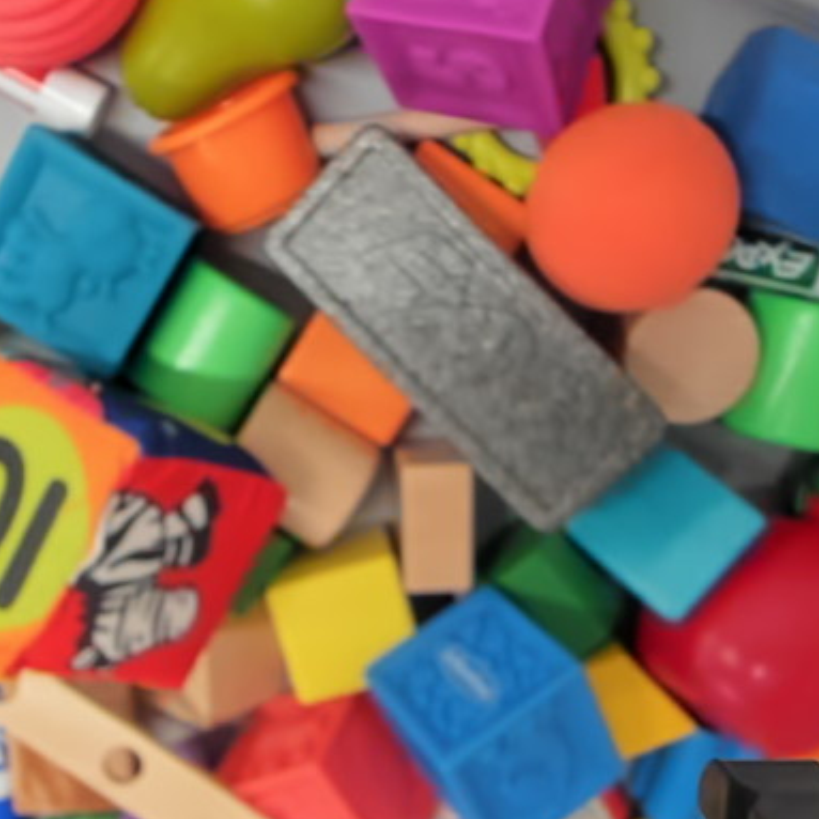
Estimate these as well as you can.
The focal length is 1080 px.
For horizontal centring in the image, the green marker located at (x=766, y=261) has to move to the left.
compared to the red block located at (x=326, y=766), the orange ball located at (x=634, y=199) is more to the right in this shot.
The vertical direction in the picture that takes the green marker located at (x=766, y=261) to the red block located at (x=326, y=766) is down.
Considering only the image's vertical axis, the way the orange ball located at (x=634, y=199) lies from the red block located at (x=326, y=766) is up.
